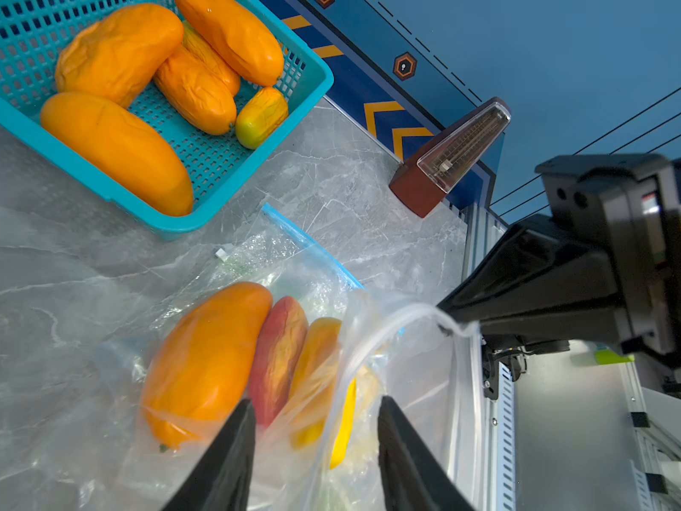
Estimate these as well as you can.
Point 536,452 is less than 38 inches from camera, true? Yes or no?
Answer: yes
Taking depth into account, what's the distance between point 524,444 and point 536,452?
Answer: about 1.1 inches
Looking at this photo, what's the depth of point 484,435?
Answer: about 17.7 inches
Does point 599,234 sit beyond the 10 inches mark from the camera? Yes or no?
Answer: no
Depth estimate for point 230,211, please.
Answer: about 14.5 inches
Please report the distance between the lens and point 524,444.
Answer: about 19.2 inches
